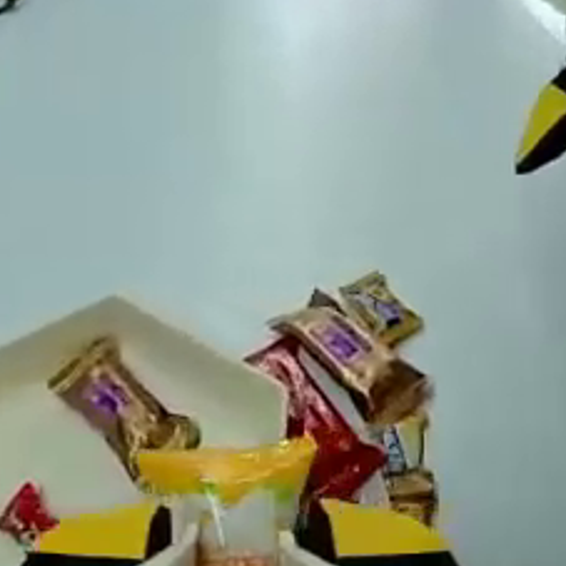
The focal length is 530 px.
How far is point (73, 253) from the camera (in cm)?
36.2
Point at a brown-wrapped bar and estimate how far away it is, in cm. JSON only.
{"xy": [123, 405], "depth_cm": 24.2}
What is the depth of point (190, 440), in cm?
23.5
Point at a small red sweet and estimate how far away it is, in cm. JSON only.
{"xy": [23, 509], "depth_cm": 22.1}
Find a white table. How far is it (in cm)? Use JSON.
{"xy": [170, 100], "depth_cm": 47.8}
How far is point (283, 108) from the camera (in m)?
0.426
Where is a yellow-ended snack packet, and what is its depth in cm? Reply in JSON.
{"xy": [228, 537], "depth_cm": 12.3}
